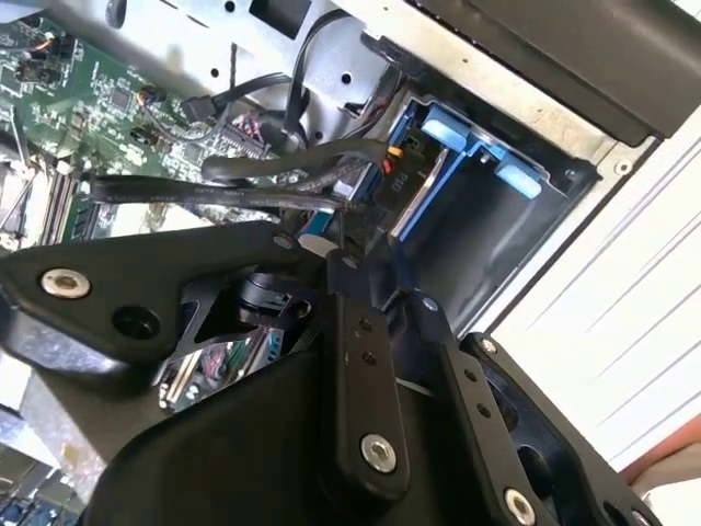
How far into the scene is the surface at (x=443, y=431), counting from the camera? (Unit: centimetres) Roughly 8.1 centimetres
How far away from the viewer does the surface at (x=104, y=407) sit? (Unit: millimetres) Roughly 65 millimetres
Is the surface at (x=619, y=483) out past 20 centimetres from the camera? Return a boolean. False
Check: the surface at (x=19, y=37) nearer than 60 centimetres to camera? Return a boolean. True
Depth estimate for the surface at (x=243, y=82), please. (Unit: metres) Roughly 0.269 metres
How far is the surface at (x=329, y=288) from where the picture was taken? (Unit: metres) Roughly 0.103 metres
